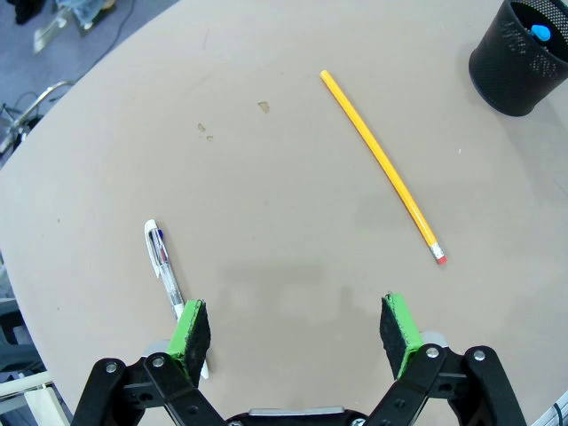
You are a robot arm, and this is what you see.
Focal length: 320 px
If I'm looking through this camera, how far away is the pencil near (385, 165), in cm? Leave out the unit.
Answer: 24.1
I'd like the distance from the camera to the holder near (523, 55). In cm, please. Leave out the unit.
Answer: 16.2
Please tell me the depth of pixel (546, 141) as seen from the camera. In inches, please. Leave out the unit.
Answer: 8.8
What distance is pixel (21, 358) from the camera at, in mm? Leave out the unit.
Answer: 694
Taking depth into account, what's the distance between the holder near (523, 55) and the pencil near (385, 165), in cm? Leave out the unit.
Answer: 14.2
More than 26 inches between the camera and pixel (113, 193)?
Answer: Nope
